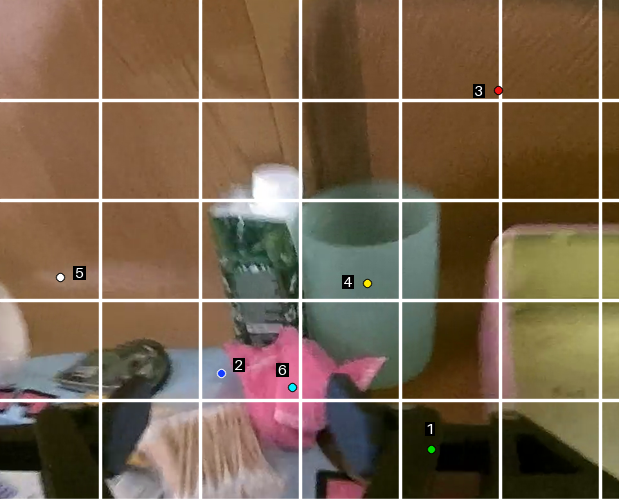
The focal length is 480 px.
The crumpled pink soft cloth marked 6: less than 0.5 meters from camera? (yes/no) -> Yes
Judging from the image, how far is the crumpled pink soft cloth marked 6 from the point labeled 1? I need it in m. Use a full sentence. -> Measured point to point, the crumpled pink soft cloth marked 6 and the point labeled 1 are 0.155 meters apart.
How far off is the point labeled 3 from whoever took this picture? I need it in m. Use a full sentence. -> In this image, the depth of the point labeled 3 is roughly 0.244 meters.
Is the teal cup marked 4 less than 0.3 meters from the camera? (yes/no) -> Yes
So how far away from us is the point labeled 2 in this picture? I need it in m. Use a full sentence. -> The distance from the camera to the point labeled 2 is 0.306 meters.
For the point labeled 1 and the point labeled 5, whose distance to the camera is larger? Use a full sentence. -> Of the two, the point labeled 1 and the point labeled 5, the farther is the point labeled 5.
